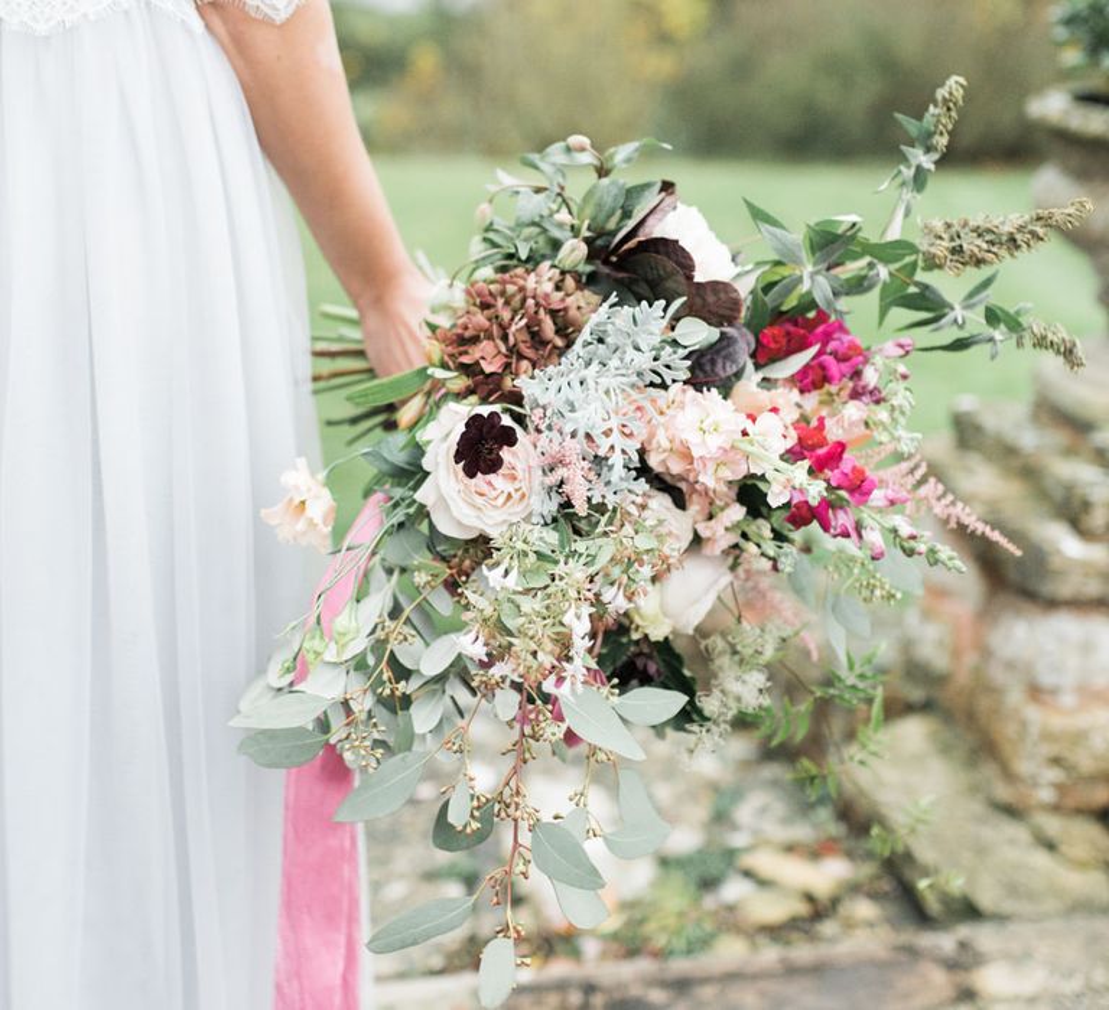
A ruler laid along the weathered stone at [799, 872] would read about 12.8 cm.
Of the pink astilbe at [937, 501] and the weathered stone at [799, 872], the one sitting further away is the weathered stone.
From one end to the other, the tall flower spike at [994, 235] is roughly 11.6 cm.
